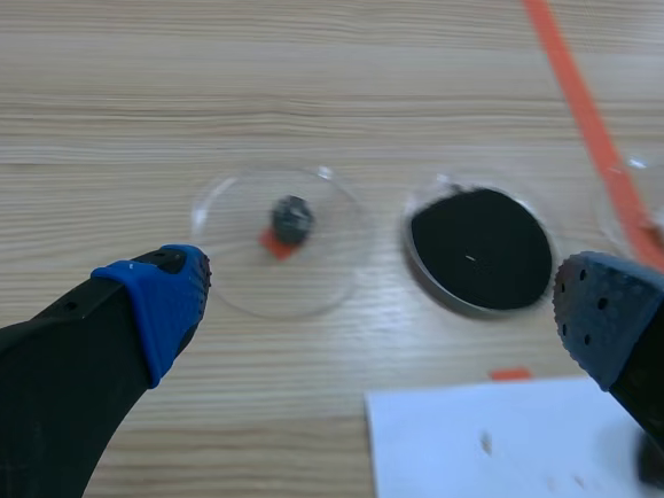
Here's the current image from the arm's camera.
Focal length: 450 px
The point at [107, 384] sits 8 cm from the camera.
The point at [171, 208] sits 24 cm from the camera.
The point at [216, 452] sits 18 cm from the camera.
